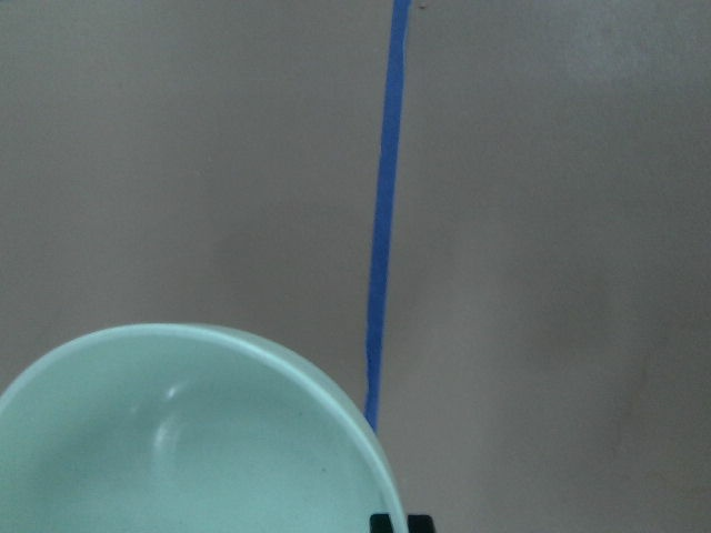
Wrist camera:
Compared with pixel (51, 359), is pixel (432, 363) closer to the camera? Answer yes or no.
No.
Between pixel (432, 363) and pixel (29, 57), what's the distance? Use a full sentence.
As the crow flies, pixel (432, 363) to pixel (29, 57) is 35.1 cm.
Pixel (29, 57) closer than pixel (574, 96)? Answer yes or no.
No.
